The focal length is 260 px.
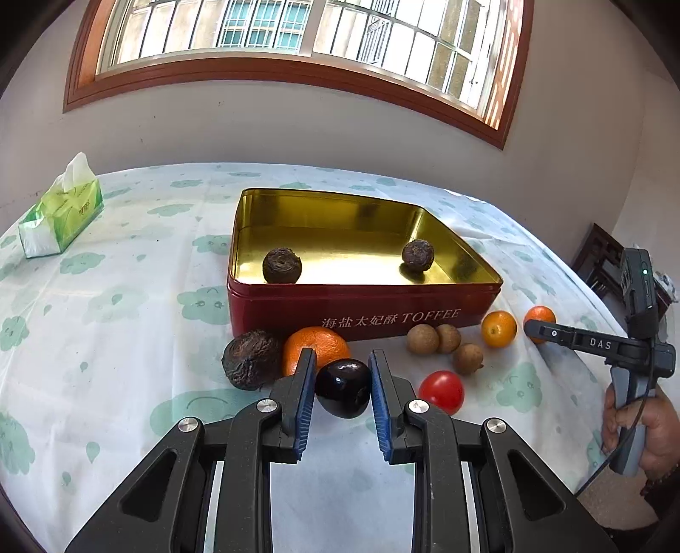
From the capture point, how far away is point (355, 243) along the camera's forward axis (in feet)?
1.021

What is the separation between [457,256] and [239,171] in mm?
440

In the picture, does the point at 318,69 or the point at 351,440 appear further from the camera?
the point at 318,69

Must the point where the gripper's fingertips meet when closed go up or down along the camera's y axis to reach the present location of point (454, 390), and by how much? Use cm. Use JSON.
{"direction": "down", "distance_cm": 2.7}

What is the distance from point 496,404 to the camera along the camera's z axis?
0.161 metres

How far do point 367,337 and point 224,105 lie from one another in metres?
0.679

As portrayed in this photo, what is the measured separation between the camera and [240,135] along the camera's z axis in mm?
570

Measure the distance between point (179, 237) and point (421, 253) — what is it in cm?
27.3

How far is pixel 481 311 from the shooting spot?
22.2 cm

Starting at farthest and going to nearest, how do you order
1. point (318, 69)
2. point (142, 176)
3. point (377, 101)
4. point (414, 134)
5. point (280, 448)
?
1. point (414, 134)
2. point (377, 101)
3. point (318, 69)
4. point (142, 176)
5. point (280, 448)

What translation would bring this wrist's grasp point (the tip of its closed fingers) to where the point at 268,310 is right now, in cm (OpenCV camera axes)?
(-4.3, -2.2, 1.9)

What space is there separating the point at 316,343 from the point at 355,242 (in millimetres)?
195

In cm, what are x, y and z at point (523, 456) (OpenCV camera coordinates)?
(5.1, 4.7, 4.9)

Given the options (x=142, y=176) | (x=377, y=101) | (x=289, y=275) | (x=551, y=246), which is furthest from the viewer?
(x=551, y=246)

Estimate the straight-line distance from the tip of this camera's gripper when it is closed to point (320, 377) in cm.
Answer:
2.2

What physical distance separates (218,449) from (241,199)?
9.13 inches

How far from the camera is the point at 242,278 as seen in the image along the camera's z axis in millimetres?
216

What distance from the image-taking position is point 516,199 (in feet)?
3.121

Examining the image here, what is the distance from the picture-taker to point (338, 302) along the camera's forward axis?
0.161 meters

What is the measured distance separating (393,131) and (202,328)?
2.473ft

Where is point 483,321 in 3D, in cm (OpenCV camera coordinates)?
(13.2, 3.1, 21.8)

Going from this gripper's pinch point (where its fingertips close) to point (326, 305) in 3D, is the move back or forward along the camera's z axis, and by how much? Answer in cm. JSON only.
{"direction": "forward", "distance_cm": 2.9}

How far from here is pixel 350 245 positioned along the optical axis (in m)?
0.304

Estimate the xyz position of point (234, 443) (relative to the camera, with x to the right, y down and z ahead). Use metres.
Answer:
(-0.030, 0.044, 0.060)

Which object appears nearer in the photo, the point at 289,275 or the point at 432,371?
the point at 432,371

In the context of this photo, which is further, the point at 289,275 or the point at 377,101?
the point at 377,101

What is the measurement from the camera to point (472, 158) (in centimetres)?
78.3
